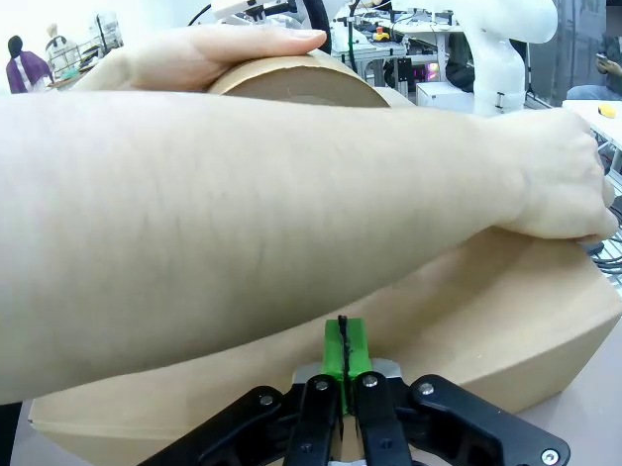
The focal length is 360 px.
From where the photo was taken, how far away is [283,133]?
10.0cm

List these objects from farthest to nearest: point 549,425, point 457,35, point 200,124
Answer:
point 457,35, point 549,425, point 200,124

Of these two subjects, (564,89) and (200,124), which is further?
(564,89)

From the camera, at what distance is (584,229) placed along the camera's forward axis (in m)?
0.166

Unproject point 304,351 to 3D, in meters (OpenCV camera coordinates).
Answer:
(-0.003, 0.058, 0.169)

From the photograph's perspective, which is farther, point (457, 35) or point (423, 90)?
point (457, 35)

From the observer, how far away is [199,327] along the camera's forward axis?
0.300 ft

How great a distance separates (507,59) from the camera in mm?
571

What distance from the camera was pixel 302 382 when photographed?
10.8 centimetres

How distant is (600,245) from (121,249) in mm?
687

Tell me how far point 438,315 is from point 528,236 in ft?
0.304

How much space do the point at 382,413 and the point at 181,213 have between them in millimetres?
71

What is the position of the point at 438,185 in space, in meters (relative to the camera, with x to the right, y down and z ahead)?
(0.045, -0.017, 0.120)

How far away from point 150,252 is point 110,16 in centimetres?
501.0

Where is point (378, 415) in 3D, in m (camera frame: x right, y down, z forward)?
(0.017, 0.046, 0.082)

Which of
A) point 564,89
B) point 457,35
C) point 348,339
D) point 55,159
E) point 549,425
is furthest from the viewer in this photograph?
point 564,89

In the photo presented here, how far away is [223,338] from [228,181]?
4.6 cm

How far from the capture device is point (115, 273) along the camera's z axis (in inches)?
2.92

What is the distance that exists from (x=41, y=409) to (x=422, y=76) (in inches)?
106.44

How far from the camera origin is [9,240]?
5.8cm

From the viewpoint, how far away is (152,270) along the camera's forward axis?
0.258ft

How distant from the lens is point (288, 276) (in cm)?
9.7

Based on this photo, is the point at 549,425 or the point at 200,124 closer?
the point at 200,124
